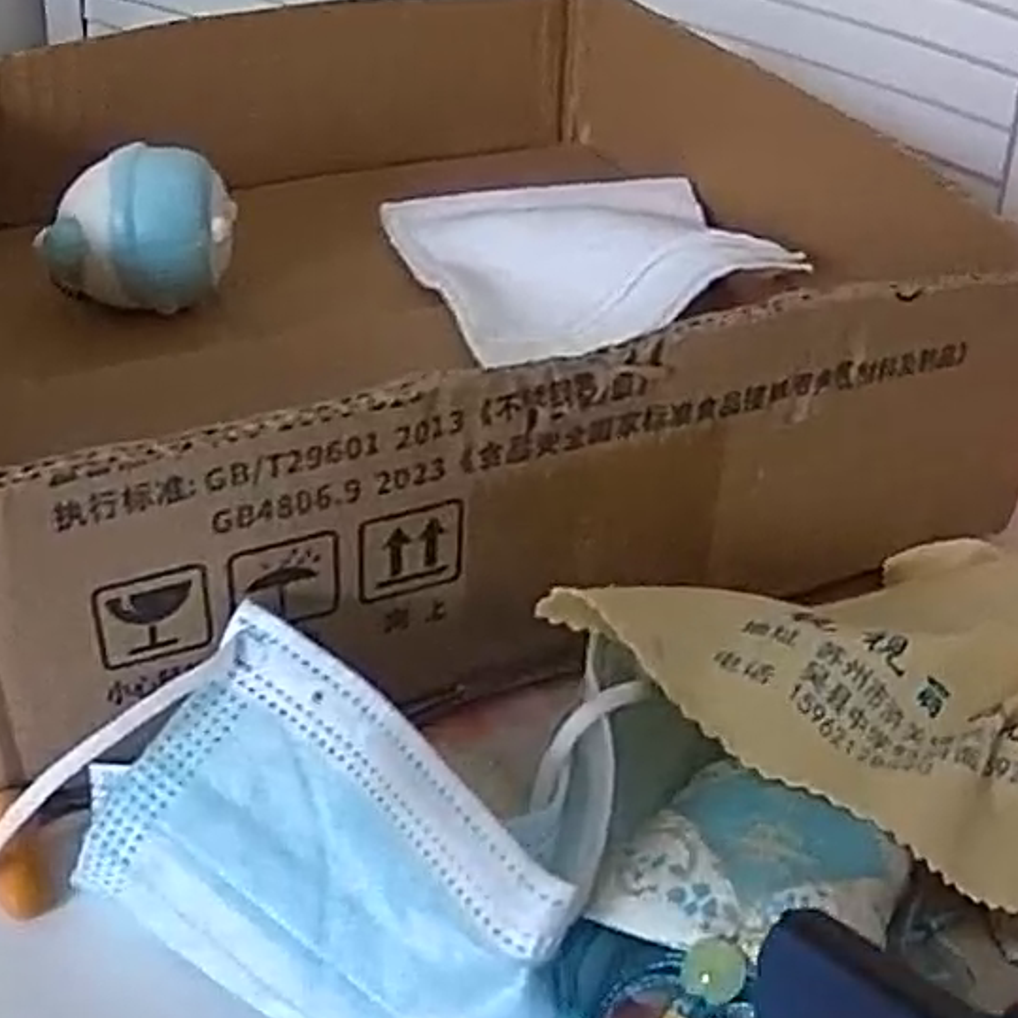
For the blue face mask at (316, 867) versus the cardboard box at (505, 473) in the camera frame, the vertical direction is down.
With the blue face mask at (316, 867) as reference, camera depth of the folded white cloth at (569, 261): farther.
toward the blue-and-white plush toy at (131, 229), the camera-relative depth direction for the blue face mask at (316, 867): farther
Horizontal move in the image needed to bring the folded white cloth at (569, 261) to the blue-and-white plush toy at (131, 229): left.
For the blue face mask at (316, 867) to get to the blue-and-white plush toy at (131, 229), it must be dragged across the image to the left.
